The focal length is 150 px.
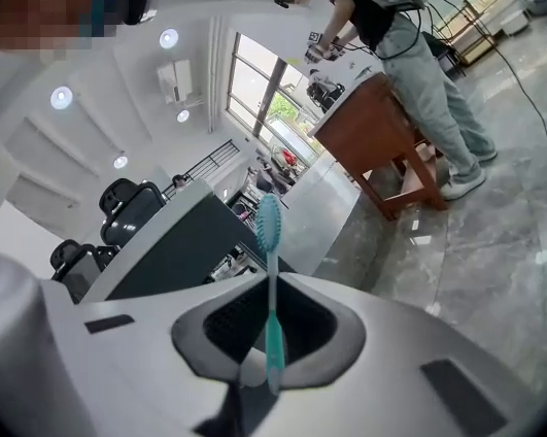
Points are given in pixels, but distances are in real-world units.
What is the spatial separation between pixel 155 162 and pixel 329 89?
6.429 m

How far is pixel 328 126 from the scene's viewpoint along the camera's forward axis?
691 mm

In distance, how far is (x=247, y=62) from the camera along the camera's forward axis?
3.228 m

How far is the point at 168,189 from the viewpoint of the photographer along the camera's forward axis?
532.5 centimetres

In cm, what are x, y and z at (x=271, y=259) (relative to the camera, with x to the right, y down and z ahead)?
(-0.1, 2.8, 10.5)

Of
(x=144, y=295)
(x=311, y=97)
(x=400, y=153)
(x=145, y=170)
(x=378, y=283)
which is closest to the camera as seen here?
(x=144, y=295)

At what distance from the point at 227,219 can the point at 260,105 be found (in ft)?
18.491

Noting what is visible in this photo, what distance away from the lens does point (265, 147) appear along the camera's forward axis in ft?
18.279

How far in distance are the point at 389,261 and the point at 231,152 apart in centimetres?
689.7

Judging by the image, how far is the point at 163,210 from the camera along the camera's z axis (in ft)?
0.625

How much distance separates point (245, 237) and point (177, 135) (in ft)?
23.886

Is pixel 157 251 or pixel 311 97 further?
pixel 311 97

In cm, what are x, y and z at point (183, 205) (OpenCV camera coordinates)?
(-12.7, -1.6, 20.2)

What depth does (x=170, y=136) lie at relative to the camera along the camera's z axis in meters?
5.143

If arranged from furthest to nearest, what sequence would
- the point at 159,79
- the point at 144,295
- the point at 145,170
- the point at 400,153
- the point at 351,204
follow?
the point at 145,170 → the point at 159,79 → the point at 351,204 → the point at 400,153 → the point at 144,295

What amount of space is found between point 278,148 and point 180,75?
4.130 meters

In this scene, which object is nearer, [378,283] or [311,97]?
[378,283]

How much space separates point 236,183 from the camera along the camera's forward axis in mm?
6818

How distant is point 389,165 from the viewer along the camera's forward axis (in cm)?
104.3

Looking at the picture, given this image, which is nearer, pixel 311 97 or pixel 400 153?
pixel 400 153

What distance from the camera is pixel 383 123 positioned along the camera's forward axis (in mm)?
505

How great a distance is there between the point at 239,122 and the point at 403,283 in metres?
6.699

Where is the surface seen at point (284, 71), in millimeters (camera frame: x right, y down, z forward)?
(313, -3871, 3053)
